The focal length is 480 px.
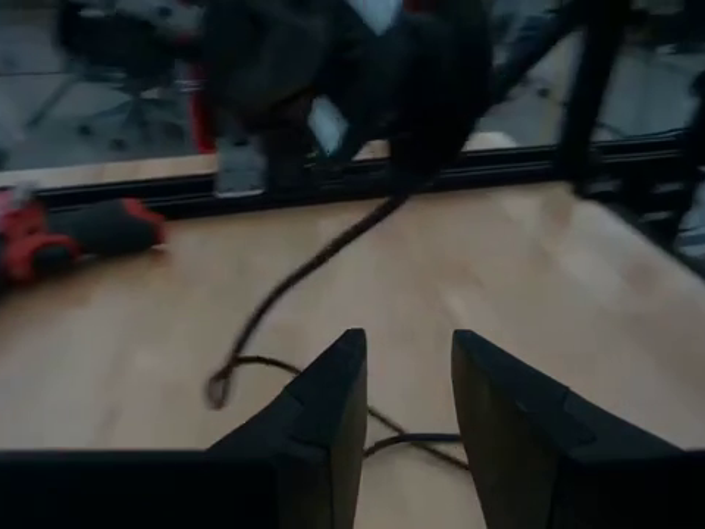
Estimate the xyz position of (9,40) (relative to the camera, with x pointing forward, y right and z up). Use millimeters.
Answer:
(3608, -2565, 1677)

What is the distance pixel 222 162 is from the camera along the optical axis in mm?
592

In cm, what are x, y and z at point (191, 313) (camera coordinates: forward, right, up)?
(40.4, -13.5, -4.1)

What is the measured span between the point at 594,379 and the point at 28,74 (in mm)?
4417

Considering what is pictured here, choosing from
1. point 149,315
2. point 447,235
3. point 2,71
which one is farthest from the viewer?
point 2,71

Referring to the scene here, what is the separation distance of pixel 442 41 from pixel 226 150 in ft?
1.70

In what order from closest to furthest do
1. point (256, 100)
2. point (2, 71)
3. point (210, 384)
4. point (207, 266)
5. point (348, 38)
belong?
point (348, 38) → point (256, 100) → point (210, 384) → point (207, 266) → point (2, 71)

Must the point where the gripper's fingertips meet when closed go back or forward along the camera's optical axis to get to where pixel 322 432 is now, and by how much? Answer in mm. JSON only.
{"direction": "back", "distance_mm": 48}

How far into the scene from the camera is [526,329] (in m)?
0.38

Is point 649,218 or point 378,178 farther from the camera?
point 649,218

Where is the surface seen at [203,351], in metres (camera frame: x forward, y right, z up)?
(0.366, -0.114, -0.067)

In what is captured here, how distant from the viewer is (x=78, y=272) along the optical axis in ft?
1.49

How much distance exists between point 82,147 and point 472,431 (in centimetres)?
316.5

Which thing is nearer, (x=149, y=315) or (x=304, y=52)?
(x=304, y=52)

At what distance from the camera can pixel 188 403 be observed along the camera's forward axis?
1.071 ft

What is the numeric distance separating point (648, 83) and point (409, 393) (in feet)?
13.46

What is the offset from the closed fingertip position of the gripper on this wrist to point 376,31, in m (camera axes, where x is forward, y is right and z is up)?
(0.039, -0.006, 0.092)

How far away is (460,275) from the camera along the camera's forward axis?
444 millimetres

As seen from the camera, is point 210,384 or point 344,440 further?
point 210,384

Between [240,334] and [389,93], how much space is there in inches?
10.94

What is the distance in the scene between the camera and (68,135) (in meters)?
2.90

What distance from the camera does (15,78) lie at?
11.555 feet

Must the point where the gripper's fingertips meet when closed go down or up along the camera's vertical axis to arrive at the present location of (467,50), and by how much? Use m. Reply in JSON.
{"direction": "up", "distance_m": 0.084}

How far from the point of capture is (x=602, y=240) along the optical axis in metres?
0.49

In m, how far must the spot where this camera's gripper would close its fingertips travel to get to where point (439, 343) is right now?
0.27

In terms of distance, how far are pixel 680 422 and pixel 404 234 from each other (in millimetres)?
291

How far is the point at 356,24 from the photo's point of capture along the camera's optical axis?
157 mm
